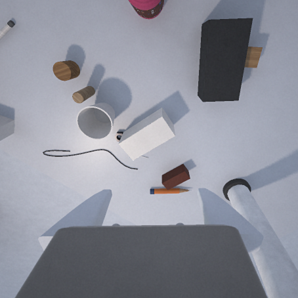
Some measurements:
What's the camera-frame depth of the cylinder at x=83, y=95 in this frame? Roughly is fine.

About 40 cm

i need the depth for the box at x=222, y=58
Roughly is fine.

About 34 cm

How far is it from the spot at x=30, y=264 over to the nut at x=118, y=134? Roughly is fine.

About 253 cm

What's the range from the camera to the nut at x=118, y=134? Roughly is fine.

About 50 cm

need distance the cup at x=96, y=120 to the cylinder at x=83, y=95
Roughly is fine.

About 10 cm

